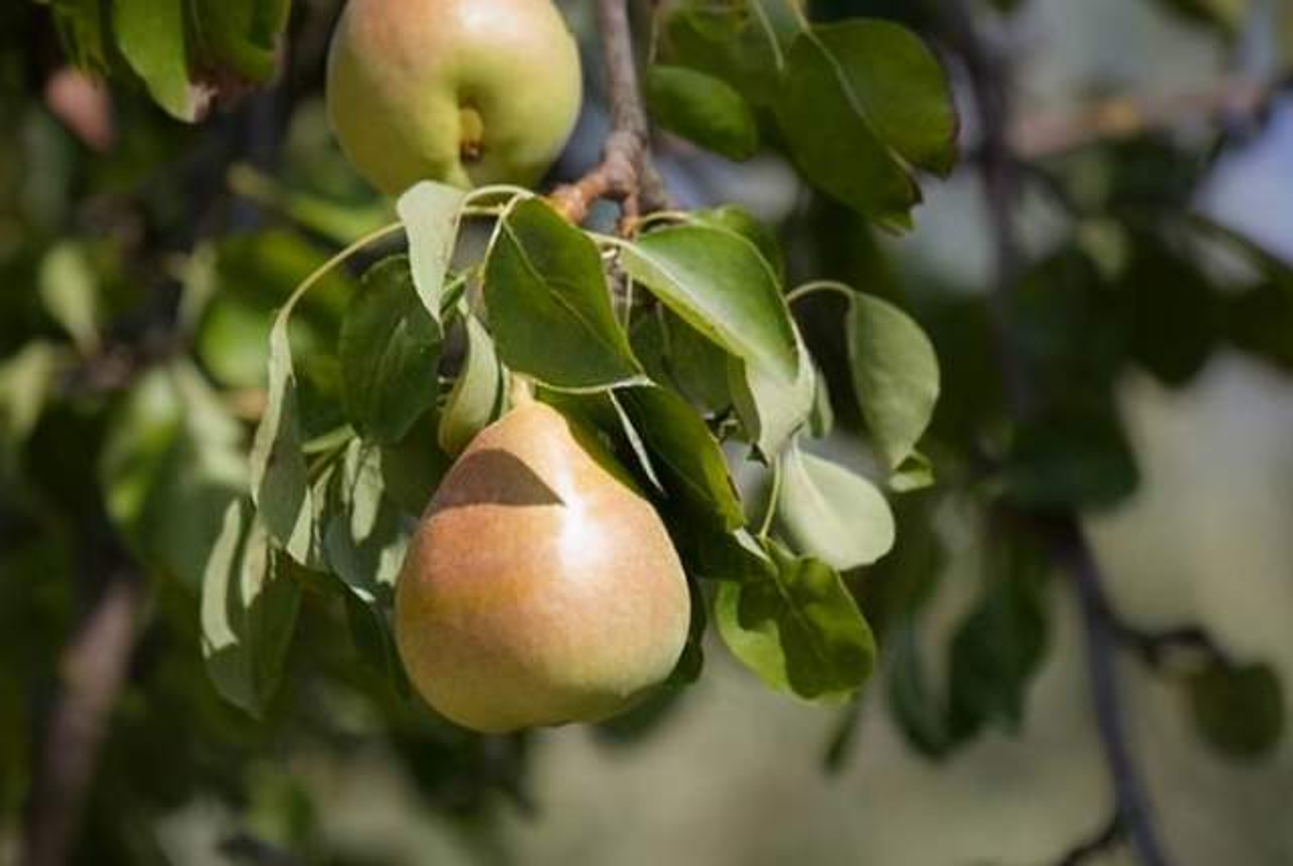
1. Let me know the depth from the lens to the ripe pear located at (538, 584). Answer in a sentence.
The estimated depth of the ripe pear located at (538, 584) from the camera is 1079 millimetres.
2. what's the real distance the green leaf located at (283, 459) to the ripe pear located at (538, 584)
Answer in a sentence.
From the green leaf located at (283, 459) to the ripe pear located at (538, 584) it is 90 millimetres.
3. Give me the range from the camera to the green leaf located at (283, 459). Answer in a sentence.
From the lens, the green leaf located at (283, 459) is about 1132 millimetres away.
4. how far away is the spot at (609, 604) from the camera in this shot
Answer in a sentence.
Seen from the camera, the spot at (609, 604) lies at a depth of 1083 millimetres.
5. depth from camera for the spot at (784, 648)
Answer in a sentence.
The estimated depth of the spot at (784, 648) from the camera is 1195 millimetres.
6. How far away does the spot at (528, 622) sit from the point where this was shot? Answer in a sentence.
From the lens, the spot at (528, 622) is about 1076 millimetres away.
